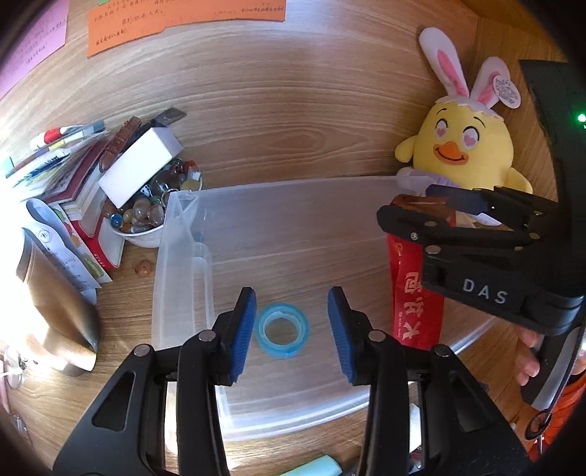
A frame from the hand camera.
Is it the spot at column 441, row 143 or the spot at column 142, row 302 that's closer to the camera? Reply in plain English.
Checking the spot at column 441, row 143 against the spot at column 142, row 302, the one with less depth is the spot at column 142, row 302.
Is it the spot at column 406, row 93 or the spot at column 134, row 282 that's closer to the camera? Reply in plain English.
Checking the spot at column 406, row 93 against the spot at column 134, row 282, the one with less depth is the spot at column 134, row 282.
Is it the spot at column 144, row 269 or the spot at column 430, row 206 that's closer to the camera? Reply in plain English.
Checking the spot at column 144, row 269 against the spot at column 430, row 206, the one with less depth is the spot at column 430, row 206.
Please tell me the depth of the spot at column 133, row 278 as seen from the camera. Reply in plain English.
The distance between the lens and the spot at column 133, row 278 is 18.5cm.
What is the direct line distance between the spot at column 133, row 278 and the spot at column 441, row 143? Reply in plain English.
Measured point to point, the spot at column 133, row 278 and the spot at column 441, row 143 are 38.4cm apart.
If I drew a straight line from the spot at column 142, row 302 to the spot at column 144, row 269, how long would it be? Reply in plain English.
The distance of the spot at column 142, row 302 from the spot at column 144, row 269 is about 3.4cm.
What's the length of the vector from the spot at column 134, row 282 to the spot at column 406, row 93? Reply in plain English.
Measured in 3D, the distance from the spot at column 134, row 282 to the spot at column 406, row 93 is 41.0cm.
